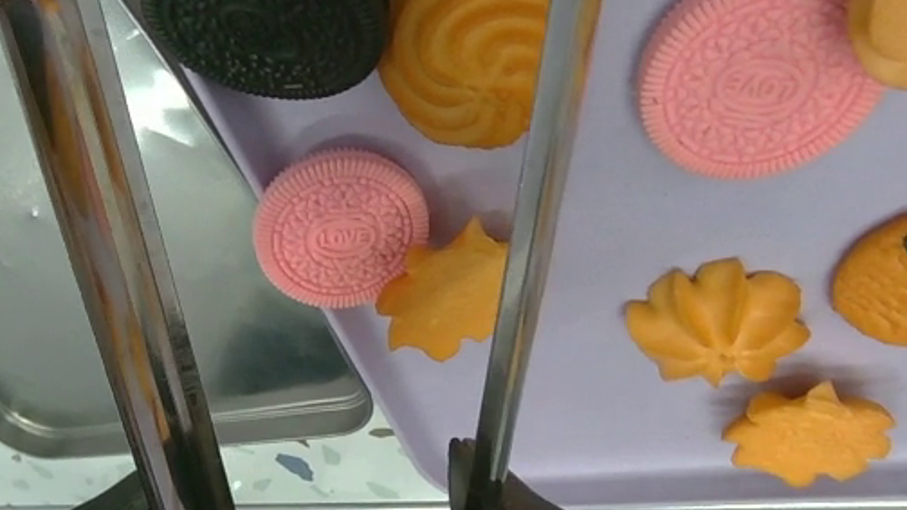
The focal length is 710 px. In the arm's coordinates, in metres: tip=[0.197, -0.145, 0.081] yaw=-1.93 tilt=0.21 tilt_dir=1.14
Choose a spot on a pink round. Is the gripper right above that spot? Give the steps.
Pink round: pixel (751, 80)
Spot straight below the gripper: (377, 280)
Offset right in the image ≈ 0.071 m
Offset up in the image ≈ 0.061 m
Image right, in the arm's axes = (cos(yaw), sin(yaw)) = (cos(-1.93), sin(-1.93)) = (-0.352, -0.936)
Image up, in the arm's axes = (-sin(yaw), cos(yaw)) = (0.936, -0.352)
Move = offset right · image right + offset up · image up = 0.071 · (-0.352, -0.936) + 0.061 · (0.936, -0.352) = (0.032, -0.088) m
New position = tip + move = (0.197, -0.145) + (0.032, -0.088) = (0.229, -0.233) m
Length of the move = √(0.032² + (-0.088)²) = 0.094 m
Lined up (within 0.02 m)? 0.094 ≥ 0.02, so no
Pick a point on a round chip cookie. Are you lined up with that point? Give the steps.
Round chip cookie: pixel (884, 282)
Spot straight below the gripper: (377, 280)
Offset right in the image ≈ 0.119 m
Offset up in the image ≈ 0.015 m
Image right, in the arm's axes = (cos(yaw), sin(yaw)) = (cos(-1.93), sin(-1.93)) = (-0.352, -0.936)
Image up, in the arm's axes = (-sin(yaw), cos(yaw)) = (0.936, -0.352)
Move = offset right · image right + offset up · image up = 0.119 · (-0.352, -0.936) + 0.015 · (0.936, -0.352) = (-0.028, -0.117) m
New position = tip + move = (0.197, -0.145) + (-0.028, -0.117) = (0.169, -0.262) m
Length of the move = √((-0.028)² + (-0.117)²) = 0.120 m
Lined up (within 0.02 m)? 0.120 ≥ 0.02, so no
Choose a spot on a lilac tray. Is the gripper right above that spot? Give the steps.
Lilac tray: pixel (606, 435)
Spot straight below the gripper: (377, 280)
Offset right in the image ≈ 0.077 m
Offset up in the image ≈ -0.071 m
Image right, in the arm's axes = (cos(yaw), sin(yaw)) = (cos(-1.93), sin(-1.93)) = (-0.352, -0.936)
Image up, in the arm's axes = (-sin(yaw), cos(yaw)) = (0.936, -0.352)
Move = offset right · image right + offset up · image up = 0.077 · (-0.352, -0.936) + (-0.071) · (0.936, -0.352) = (-0.094, -0.047) m
New position = tip + move = (0.197, -0.145) + (-0.094, -0.047) = (0.103, -0.192) m
Length of the move = √((-0.094)² + (-0.047)²) = 0.105 m
Lined up (within 0.02 m)? 0.105 ≥ 0.02, so no
